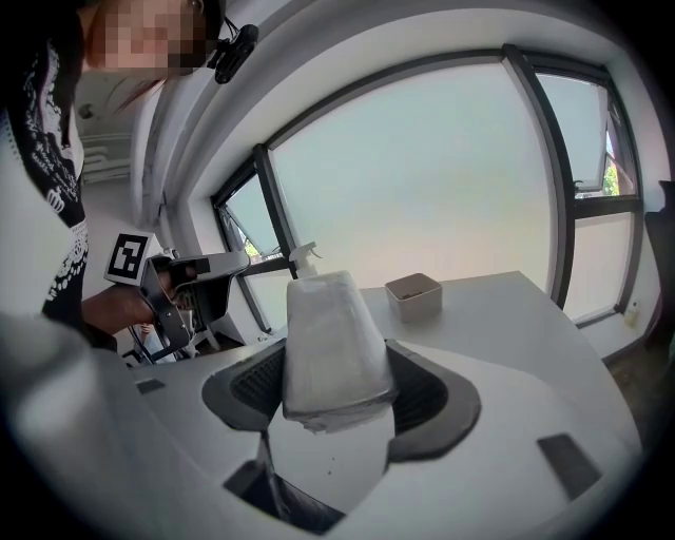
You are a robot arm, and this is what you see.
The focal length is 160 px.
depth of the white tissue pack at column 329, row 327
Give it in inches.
Roughly 3.9 in from the viewpoint.
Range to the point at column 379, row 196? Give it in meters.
It's 0.802 m away.
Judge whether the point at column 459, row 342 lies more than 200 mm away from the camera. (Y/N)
Y
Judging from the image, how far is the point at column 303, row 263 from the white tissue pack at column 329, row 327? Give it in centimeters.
37.8 cm or so.
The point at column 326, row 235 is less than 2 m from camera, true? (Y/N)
Y
